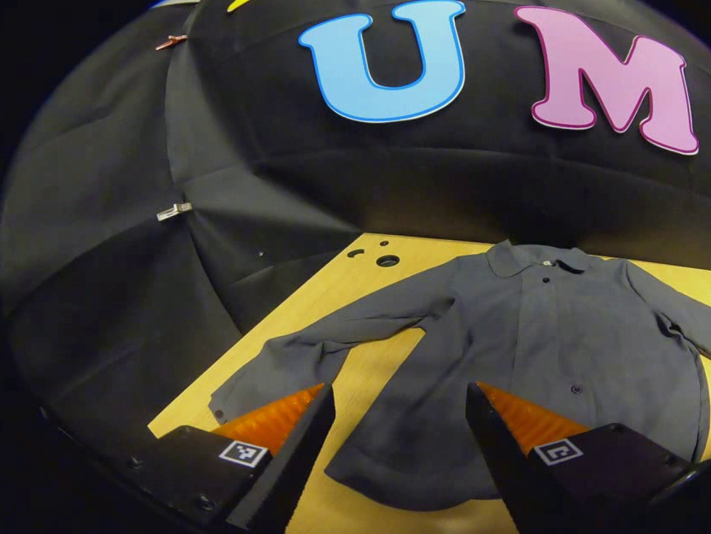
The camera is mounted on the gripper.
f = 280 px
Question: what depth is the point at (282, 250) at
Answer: Around 85.0 centimeters.

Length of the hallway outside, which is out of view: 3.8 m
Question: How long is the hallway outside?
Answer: The hallway outside is 3.8 m long.

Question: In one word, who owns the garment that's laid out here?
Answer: Unknown

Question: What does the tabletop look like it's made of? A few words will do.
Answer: Light, yellowish wood

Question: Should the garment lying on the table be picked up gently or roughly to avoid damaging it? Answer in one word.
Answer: Gently

